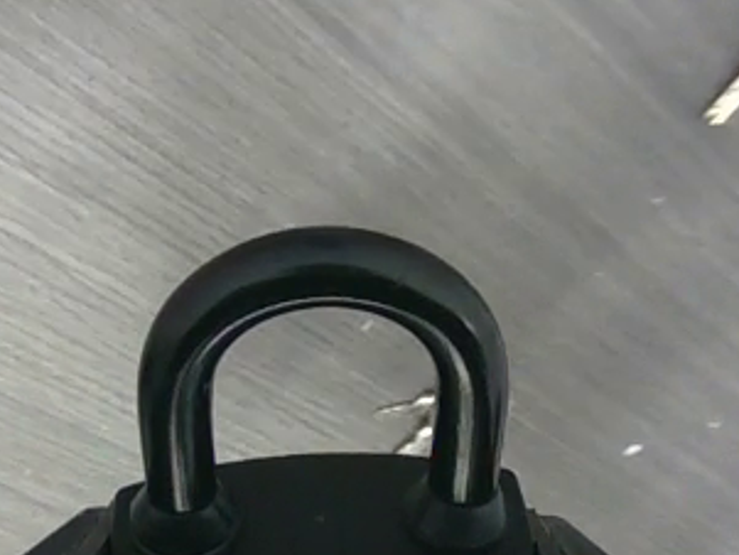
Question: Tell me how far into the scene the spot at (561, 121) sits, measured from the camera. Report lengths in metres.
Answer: About 0.273 m.

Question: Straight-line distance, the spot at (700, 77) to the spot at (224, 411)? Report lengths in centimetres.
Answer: About 15.3 cm.

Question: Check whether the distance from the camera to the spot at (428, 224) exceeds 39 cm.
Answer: No.

